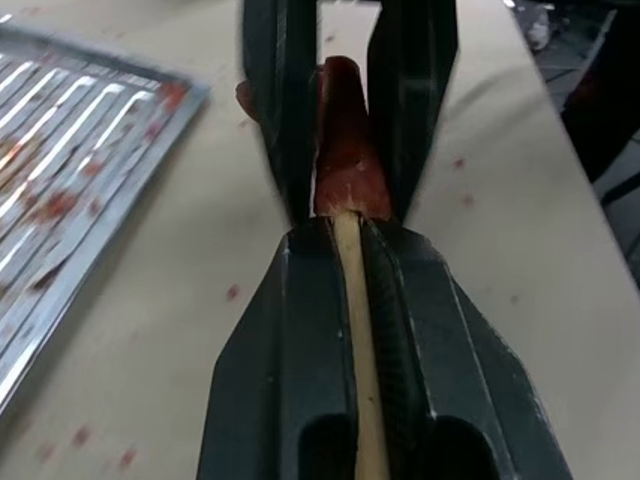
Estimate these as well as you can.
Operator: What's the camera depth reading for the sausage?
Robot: around 115 mm
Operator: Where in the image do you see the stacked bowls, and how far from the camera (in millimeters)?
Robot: not in view
